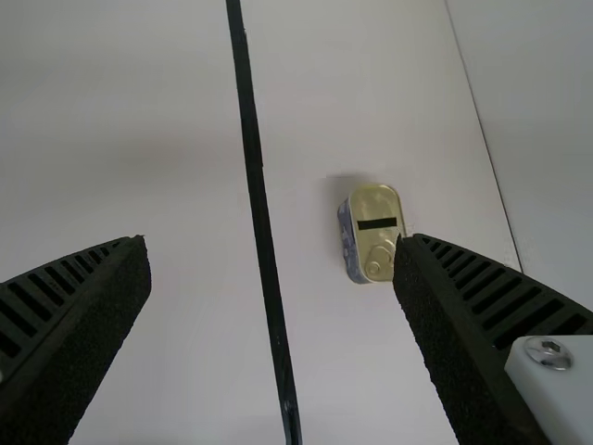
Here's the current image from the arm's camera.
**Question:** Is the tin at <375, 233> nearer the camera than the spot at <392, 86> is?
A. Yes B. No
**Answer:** A. Yes

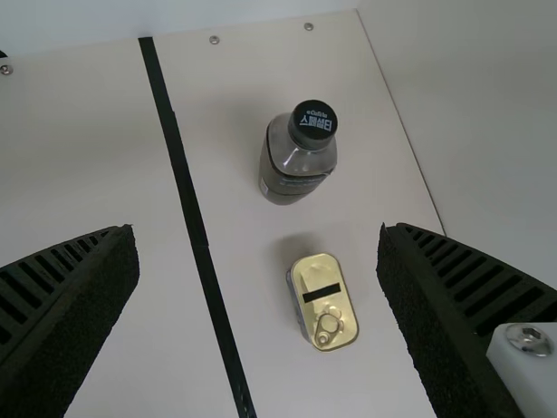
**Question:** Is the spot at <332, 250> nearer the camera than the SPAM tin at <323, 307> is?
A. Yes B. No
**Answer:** B. No

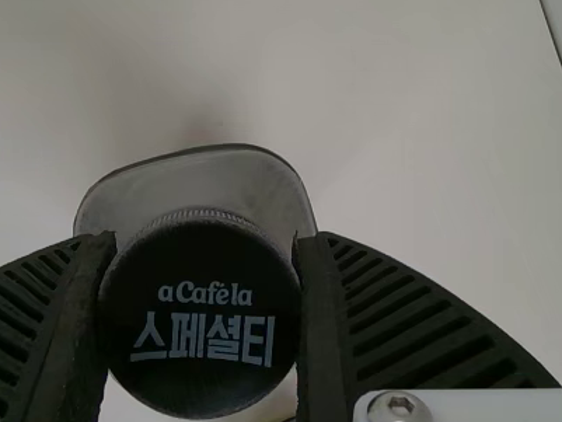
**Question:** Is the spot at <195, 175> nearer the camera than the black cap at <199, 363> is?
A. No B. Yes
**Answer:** A. No

